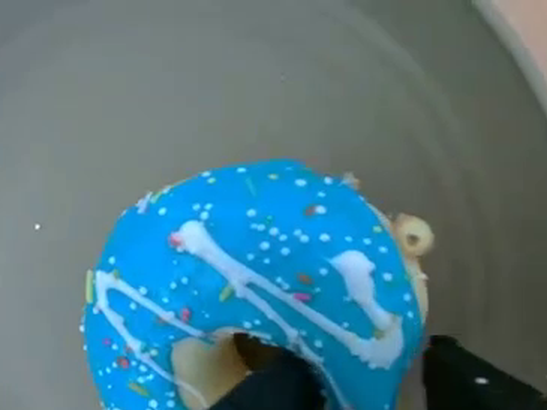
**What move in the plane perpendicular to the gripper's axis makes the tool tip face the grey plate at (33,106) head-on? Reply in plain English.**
Pointing the fingers straight at the grey plate calls for a shift of 3.4 inches to the left and 2.0 inches up.

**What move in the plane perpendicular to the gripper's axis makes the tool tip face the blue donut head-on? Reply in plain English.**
Pointing the fingers straight at the blue donut calls for a shift of 0.9 inches to the left and 1.1 inches up.

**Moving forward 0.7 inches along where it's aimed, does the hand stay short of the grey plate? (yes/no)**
yes

